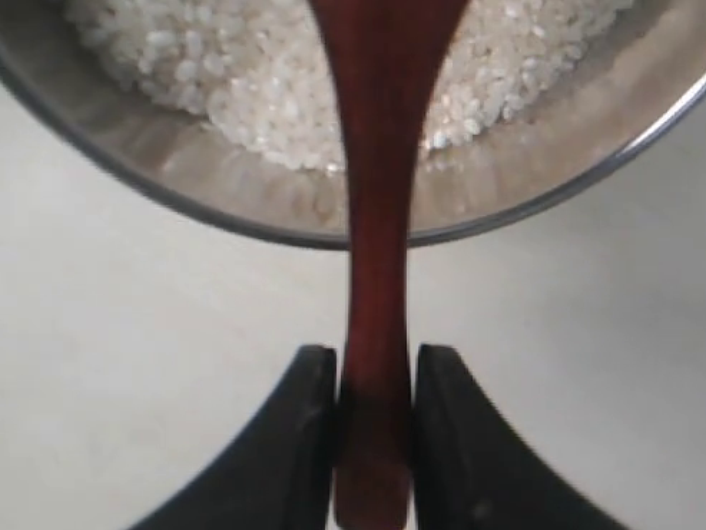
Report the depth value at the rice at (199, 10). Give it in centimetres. Its depth is about 12.5 centimetres.
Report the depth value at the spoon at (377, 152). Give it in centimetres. Its depth is about 8.5 centimetres.
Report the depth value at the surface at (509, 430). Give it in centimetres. Its depth is about 8.9 centimetres.
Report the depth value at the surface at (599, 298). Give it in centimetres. Its depth is about 25.3 centimetres.
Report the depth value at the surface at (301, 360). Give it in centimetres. Its depth is about 11.0 centimetres.
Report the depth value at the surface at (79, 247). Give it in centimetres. Its depth is about 20.6 centimetres.
